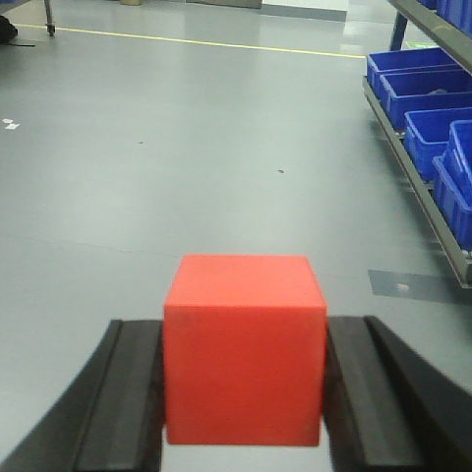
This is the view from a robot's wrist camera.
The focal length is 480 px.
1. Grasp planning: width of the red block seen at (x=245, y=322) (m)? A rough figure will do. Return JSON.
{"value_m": 0.03}
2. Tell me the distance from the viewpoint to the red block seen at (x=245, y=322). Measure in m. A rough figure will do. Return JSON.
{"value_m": 0.10}
